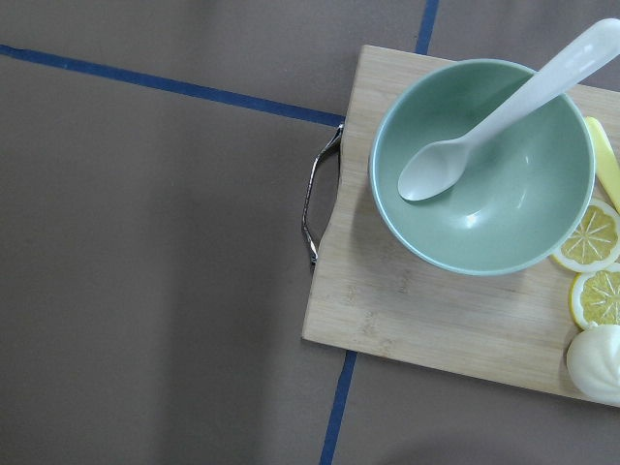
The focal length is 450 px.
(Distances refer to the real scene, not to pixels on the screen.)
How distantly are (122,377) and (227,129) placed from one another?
0.225 meters

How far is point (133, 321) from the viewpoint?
37.4 cm

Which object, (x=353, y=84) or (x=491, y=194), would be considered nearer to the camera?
(x=491, y=194)

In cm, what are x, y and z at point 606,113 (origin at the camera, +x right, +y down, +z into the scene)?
(23.3, -9.2, 35.1)

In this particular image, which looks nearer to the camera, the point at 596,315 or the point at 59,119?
the point at 596,315

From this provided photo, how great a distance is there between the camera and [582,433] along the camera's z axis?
360mm

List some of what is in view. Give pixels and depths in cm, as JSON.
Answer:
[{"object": "green bowl", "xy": [485, 175], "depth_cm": 33.3}, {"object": "cutting board", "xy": [387, 301], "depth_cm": 35.7}]

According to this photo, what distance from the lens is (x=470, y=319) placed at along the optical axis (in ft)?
1.166

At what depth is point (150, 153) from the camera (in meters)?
0.373

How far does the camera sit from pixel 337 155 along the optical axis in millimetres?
366

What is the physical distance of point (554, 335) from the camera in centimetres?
35.3

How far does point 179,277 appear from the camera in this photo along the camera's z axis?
14.67 inches

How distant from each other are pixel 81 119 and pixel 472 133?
12.25 inches

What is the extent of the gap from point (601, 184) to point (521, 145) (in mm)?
90

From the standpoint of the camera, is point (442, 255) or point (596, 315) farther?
point (596, 315)

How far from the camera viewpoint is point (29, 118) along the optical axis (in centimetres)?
37.9

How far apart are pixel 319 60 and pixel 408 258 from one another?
176mm

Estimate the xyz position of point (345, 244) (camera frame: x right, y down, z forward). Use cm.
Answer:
(2.7, 1.1, 35.7)
